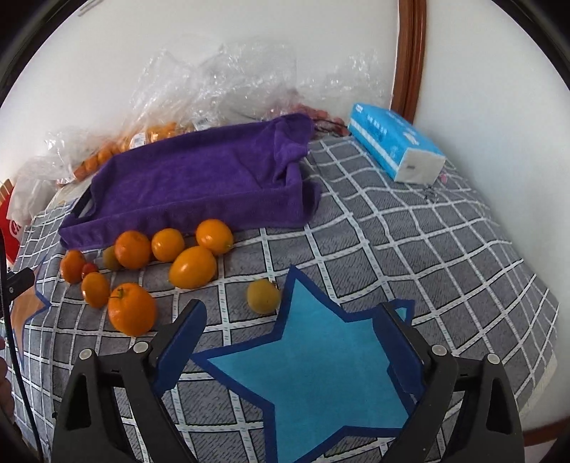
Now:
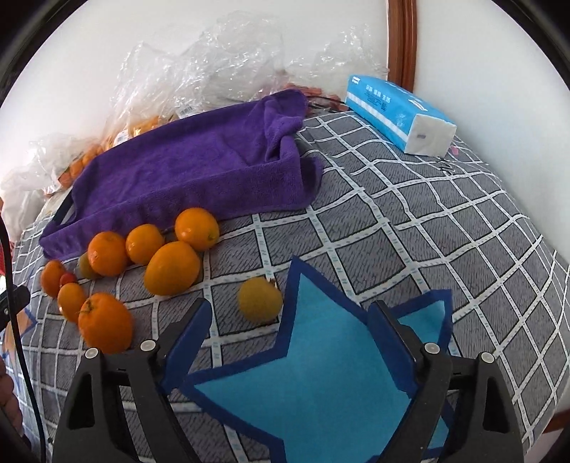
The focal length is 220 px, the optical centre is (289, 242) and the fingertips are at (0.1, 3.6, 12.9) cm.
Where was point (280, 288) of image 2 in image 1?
[279, 289]
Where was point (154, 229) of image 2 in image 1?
[178, 233]
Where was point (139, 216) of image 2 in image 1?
[164, 221]
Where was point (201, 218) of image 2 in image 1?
[219, 229]
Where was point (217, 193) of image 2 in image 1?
[232, 209]
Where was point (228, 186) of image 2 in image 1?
[241, 204]
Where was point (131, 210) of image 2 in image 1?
[156, 215]
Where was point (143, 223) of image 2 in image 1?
[167, 227]
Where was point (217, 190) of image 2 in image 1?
[232, 206]
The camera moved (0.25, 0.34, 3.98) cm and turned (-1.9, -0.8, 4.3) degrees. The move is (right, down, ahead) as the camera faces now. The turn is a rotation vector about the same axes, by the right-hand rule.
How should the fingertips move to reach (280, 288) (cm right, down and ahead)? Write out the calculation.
Match in image 1: (279, 289)
Lens distortion: small
Without the rotation = (279, 289) rotated by (1.9, 0.8, -4.3) degrees = (285, 282)
Parallax in y = 282 - 288 = -6 px, too small to triangulate
Depth ~ 13.0 cm
Right of the camera = (x - centre x) * depth / focal length = (280 - 289) * 13.0 / 220 = -0.5 cm
Down from the camera = (y - centre y) * depth / focal length = (288 - 242) * 13.0 / 220 = 2.7 cm
From the fingertips = (right, down, depth) - fingertips = (-0.5, 2.7, 13.0) - (0.1, 3.6, 12.9) = (-0.6, -0.9, 0.1) cm
Between the fingers? yes
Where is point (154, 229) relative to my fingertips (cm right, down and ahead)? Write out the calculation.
Match in image 1: (178, 233)
Lens distortion: too large to triangulate
Depth ~ 14.5 cm
Right of the camera ~ -10.2 cm
Down from the camera ~ -1.0 cm
From the fingertips = (right, down, depth) - fingertips = (-10.2, -1.0, 14.5) - (0.1, 3.6, 12.9) = (-10.3, -4.6, 1.6) cm
Between the fingers? no
